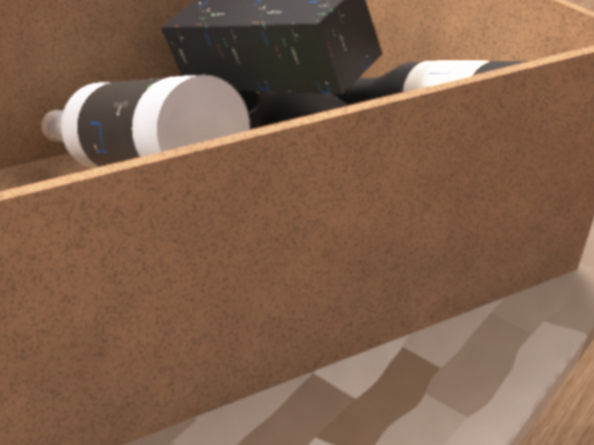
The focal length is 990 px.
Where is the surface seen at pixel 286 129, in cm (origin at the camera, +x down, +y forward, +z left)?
(-5.8, 62.2, 0.7)

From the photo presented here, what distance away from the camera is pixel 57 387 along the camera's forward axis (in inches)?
24.18

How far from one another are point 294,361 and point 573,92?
29.3 cm

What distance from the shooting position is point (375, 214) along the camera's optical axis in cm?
71.6

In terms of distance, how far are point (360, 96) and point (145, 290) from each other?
424 millimetres

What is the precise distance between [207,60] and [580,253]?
0.38 m

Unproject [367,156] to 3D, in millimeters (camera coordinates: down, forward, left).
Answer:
(-45, 679, -47)

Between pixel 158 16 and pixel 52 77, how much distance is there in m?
0.12

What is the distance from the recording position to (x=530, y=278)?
0.88m

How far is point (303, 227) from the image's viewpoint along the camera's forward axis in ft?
2.22

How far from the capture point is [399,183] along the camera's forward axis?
714mm

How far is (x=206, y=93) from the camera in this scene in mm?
710

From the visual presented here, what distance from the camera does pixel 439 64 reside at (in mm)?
896

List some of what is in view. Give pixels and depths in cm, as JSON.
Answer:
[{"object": "box", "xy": [277, 39], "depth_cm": 85.9}, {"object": "bottle", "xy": [145, 117], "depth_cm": 70.6}]

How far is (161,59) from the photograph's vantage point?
3.350 ft
